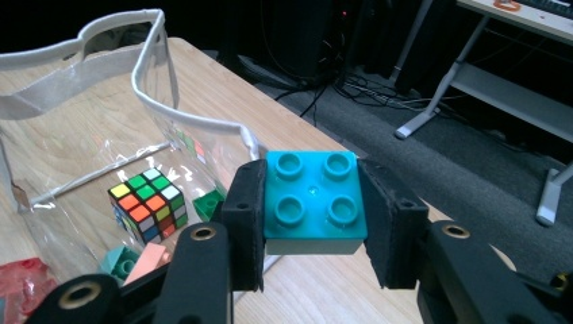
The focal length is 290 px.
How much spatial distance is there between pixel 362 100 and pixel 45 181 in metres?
1.749

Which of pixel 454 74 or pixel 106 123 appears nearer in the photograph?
pixel 106 123

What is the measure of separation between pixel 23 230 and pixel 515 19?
150.3 cm

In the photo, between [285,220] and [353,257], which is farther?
[353,257]

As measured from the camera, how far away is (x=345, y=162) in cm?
10.5

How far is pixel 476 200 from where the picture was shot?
139.0 centimetres

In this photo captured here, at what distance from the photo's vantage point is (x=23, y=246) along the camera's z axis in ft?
0.998

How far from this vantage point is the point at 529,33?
1441 mm

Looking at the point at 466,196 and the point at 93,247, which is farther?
the point at 466,196

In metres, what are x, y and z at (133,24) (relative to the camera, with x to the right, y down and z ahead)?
(-0.151, -0.137, 0.289)

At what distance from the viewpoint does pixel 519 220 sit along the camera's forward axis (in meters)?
1.339

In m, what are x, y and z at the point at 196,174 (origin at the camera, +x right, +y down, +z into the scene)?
(-0.124, 0.016, 0.409)

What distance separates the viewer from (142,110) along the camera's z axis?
1.597ft

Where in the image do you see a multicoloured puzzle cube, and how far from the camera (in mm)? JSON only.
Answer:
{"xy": [149, 203], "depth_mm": 299}

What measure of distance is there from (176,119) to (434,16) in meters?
1.934

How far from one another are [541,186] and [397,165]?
0.794 meters

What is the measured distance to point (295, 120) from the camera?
537mm

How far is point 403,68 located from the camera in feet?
6.409
